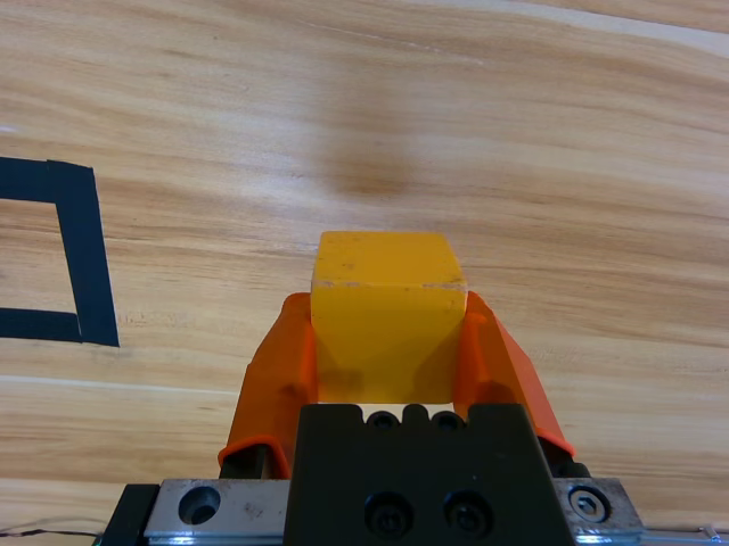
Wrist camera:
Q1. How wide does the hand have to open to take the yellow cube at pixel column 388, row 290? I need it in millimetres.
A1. Around 41 millimetres

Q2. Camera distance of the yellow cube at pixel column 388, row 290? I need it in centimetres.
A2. Around 12.0 centimetres

